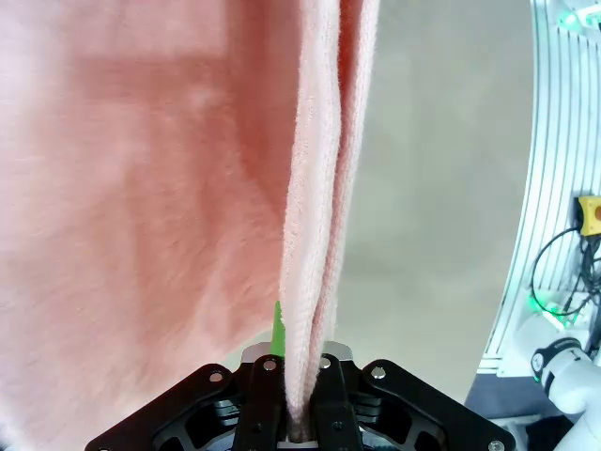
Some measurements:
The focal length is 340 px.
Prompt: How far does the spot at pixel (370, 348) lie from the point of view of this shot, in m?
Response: About 0.576 m.

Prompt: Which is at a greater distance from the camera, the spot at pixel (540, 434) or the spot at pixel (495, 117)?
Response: The spot at pixel (540, 434).

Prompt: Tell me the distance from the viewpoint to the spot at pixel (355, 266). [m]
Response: About 0.540 m.

